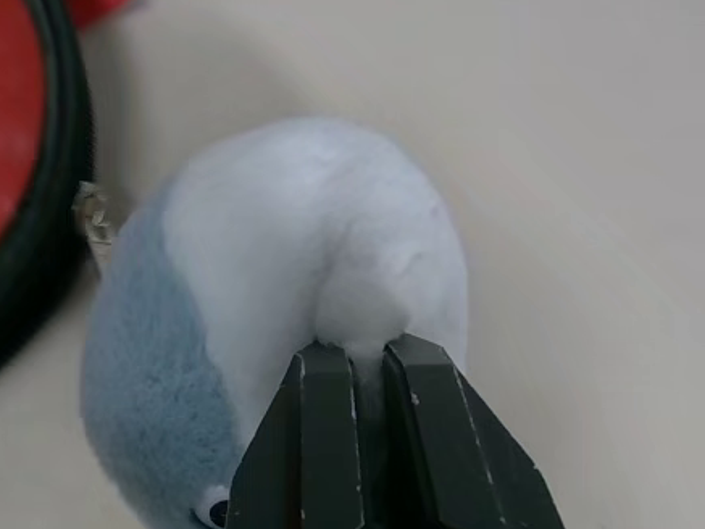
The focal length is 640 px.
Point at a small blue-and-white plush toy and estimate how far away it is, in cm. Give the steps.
Position in the image: (262, 258)
Edge pixels: (97, 457), (428, 177)
Size in the image = sqrt((428 - 97)^2 + (457 - 177)^2) = 434 px
Physical size: about 7.0 cm
Distance = focal length * physical size / size in the image = 640 * 7.0 / 434 = 10.3 cm
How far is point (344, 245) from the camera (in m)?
0.097
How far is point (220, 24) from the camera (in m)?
0.192
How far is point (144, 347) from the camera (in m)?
0.097
